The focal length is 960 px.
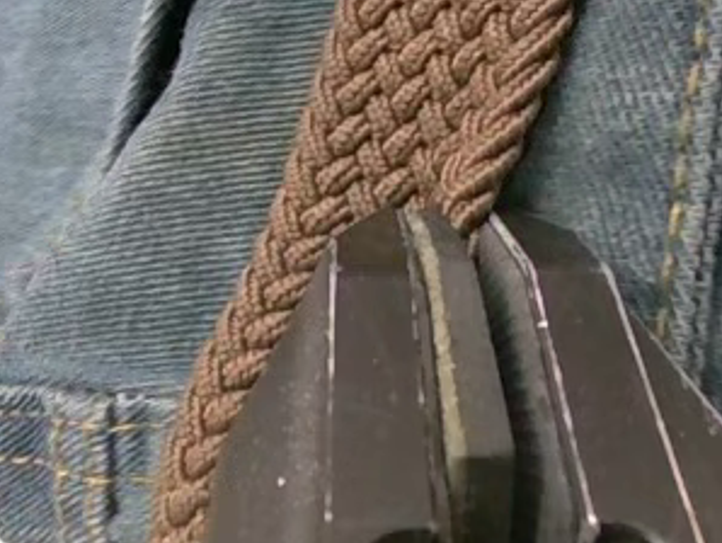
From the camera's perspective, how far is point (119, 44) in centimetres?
14.2

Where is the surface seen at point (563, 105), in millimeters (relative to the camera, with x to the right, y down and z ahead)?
(18, -15, 85)

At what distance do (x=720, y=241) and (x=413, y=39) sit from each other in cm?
3.5

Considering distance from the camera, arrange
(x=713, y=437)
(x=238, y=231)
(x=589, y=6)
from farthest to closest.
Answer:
(x=238, y=231), (x=589, y=6), (x=713, y=437)

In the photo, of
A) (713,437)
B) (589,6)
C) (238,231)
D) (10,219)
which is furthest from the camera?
(10,219)

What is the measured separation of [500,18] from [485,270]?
0.024m

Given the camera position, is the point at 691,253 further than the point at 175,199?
No

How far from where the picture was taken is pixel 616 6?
0.093 meters

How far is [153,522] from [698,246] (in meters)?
0.061

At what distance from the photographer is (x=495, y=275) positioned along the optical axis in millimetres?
77

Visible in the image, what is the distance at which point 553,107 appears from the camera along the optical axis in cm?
8.5

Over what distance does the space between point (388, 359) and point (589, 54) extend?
0.041m

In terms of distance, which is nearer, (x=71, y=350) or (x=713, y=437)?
(x=713, y=437)

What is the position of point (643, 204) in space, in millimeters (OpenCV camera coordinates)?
(26, -6, 86)

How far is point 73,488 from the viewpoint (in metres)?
0.115

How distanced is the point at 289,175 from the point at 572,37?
0.107 feet

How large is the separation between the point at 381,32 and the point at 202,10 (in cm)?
3.1

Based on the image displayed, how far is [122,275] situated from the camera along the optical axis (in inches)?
4.55

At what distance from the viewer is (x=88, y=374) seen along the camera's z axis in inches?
4.58

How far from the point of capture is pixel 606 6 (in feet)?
0.298

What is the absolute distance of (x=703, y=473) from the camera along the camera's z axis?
5.8 cm

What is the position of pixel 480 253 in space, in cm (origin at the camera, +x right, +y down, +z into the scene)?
(1.0, -0.2, 8.3)

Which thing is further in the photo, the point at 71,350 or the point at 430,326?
the point at 71,350
